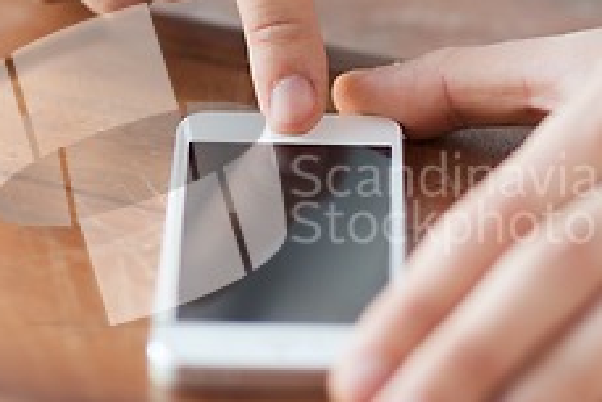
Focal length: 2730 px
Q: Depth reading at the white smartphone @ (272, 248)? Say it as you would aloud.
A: seventy centimetres
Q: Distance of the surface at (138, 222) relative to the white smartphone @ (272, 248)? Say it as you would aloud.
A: five centimetres
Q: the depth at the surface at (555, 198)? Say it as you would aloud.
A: sixty-seven centimetres
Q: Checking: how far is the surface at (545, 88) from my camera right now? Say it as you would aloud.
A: seventy-five centimetres
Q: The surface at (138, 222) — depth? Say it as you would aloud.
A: seventy-three centimetres
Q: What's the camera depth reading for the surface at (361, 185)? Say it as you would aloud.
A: seventy-three centimetres
